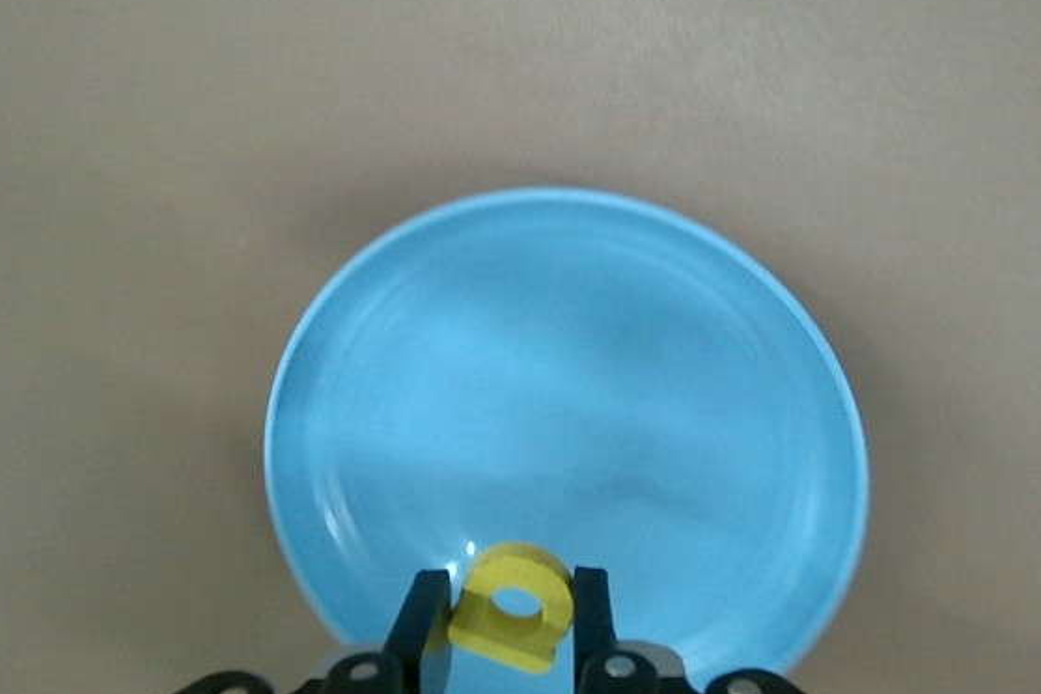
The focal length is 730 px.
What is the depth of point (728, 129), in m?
0.225
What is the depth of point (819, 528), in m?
0.237
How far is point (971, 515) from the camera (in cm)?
24.9
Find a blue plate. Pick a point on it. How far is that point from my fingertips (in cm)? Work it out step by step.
Where the fingertips would meet: at (508, 611), depth ≈ 16.4 cm
Blue plate: at (568, 388), depth ≈ 24.7 cm
Forward = object depth - fingertip depth = 24.7 - 16.4 = 8.3 cm
Right of the fingertips ≈ 1.5 cm
Down from the fingertips ≈ -4.5 cm
Straight-line distance = √(forward² + right² + down²) = √(8.3² + 1.5² + (-4.5)²) = 9.6 cm
